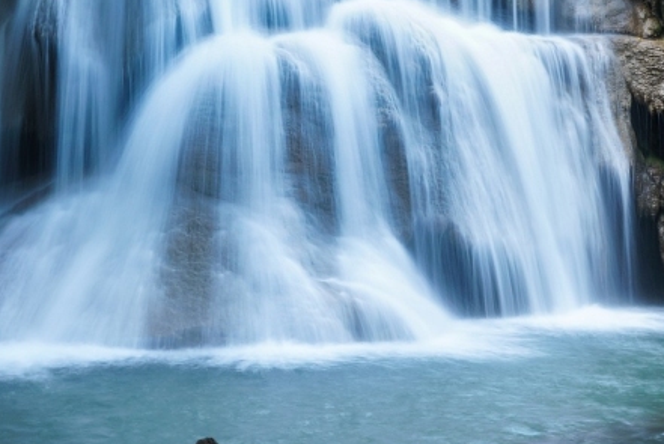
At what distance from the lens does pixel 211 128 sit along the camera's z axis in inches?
395

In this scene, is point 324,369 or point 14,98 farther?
point 14,98

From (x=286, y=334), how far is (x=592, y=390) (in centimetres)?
249

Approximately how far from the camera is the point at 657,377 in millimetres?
7532

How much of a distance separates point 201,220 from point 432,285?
7.75 feet

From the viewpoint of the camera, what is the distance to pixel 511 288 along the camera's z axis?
10677mm

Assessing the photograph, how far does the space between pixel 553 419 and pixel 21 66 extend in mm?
7349

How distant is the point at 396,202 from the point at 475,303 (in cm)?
121

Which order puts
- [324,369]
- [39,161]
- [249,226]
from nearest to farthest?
1. [324,369]
2. [249,226]
3. [39,161]

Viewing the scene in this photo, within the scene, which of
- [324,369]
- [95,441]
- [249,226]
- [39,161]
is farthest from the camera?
[39,161]

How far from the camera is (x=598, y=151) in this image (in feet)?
39.9

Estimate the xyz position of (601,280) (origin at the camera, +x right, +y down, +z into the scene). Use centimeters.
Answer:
(288, 62, 1178)

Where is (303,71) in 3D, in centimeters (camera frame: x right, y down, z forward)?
(-29, -150, 1063)

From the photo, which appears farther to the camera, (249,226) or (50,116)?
(50,116)

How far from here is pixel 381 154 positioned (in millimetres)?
10583

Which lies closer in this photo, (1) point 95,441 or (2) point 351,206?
(1) point 95,441

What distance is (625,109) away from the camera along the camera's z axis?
1231 centimetres

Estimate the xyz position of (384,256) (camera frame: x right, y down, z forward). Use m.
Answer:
(0.48, 0.31, 9.90)

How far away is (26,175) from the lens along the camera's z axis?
11.0 meters

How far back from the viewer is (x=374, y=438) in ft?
18.6

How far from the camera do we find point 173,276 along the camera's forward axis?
866 cm

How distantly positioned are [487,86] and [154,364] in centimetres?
573

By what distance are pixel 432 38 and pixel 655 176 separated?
2977mm
